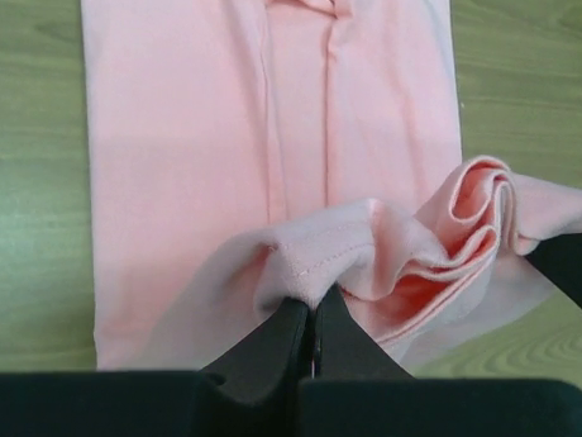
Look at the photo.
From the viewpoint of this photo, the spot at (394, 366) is 8.1 centimeters away.
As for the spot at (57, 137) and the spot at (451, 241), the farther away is the spot at (57, 137).
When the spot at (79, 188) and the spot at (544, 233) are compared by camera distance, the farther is the spot at (79, 188).
